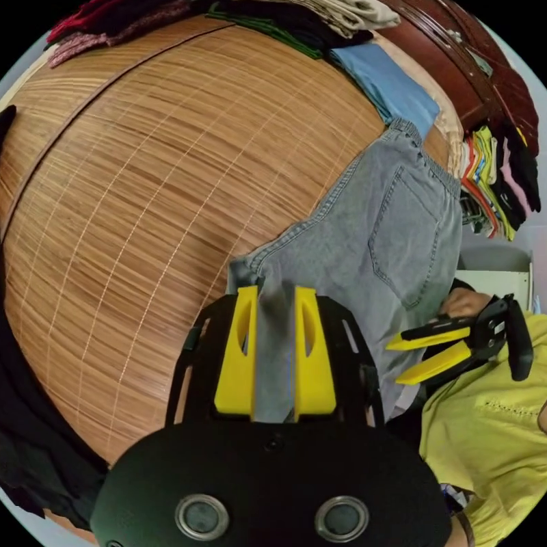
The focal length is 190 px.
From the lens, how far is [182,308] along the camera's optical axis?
9.23 inches

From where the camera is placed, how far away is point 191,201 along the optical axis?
240 millimetres

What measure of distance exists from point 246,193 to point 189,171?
88 millimetres

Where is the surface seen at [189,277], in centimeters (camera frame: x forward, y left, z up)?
(23.9, 10.9, -0.4)

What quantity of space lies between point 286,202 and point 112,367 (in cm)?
35.4

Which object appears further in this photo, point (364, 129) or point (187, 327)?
point (364, 129)

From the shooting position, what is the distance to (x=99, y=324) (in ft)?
0.64

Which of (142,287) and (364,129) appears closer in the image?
(142,287)

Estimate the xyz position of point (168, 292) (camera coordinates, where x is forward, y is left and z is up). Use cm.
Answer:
(23.0, 13.7, -2.2)

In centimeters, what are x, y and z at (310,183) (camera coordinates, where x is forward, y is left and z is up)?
(28.9, -5.8, 14.4)

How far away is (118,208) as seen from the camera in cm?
20.7

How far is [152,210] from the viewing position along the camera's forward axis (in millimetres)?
223

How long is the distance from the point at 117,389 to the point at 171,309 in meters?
0.16

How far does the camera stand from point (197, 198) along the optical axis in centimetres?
24.3

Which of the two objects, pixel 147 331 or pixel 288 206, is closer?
pixel 147 331

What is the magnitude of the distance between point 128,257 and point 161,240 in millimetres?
51

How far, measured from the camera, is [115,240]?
0.21 metres

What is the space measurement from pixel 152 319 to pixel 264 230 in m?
0.20

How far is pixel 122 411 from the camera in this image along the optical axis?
0.19 meters

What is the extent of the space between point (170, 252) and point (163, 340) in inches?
4.61

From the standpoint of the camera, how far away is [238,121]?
25.1 centimetres
